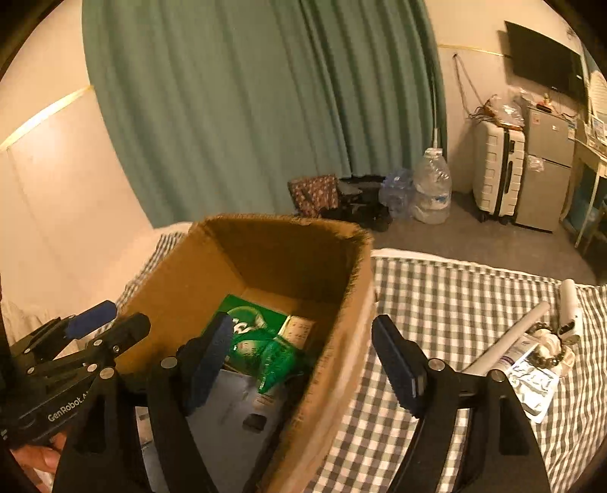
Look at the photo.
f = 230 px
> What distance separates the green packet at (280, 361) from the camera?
6.6 inches.
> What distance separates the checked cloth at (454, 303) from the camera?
10.0 inches.
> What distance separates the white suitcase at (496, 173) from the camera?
36.9 inches.
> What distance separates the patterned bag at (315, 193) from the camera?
59.4 inches.
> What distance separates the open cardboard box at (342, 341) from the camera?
5.3 inches.
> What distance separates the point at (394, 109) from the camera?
54.4 inches.
